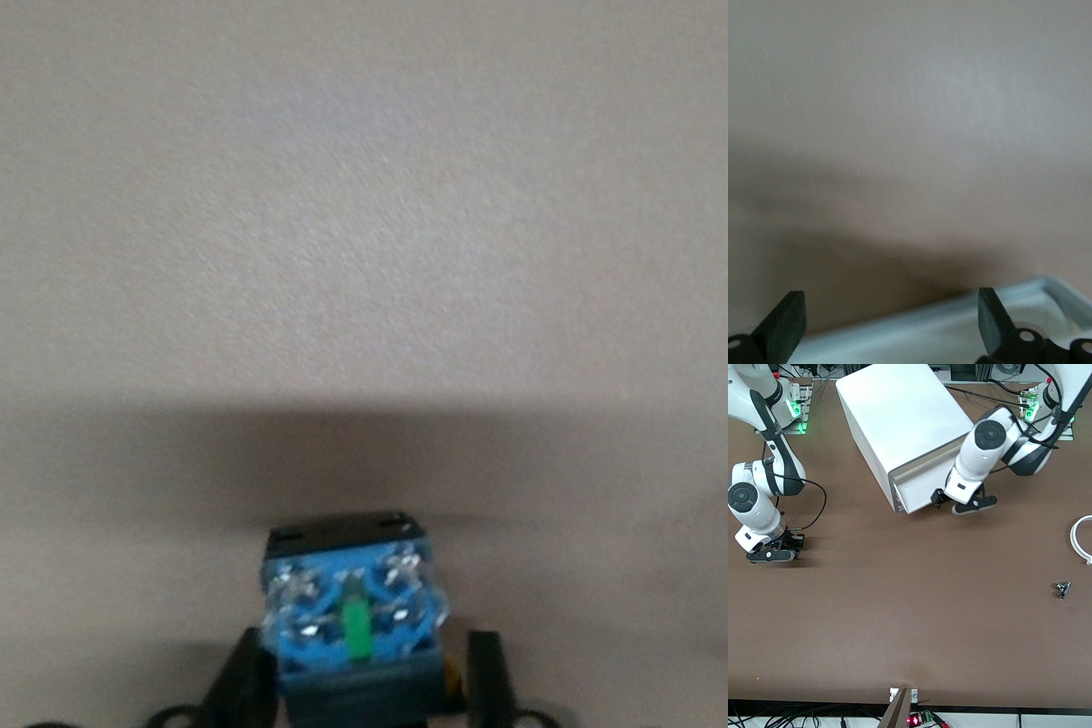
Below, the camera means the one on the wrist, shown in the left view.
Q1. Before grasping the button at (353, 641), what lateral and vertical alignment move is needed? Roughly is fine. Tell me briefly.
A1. 0 centimetres to the left and 2 centimetres up.

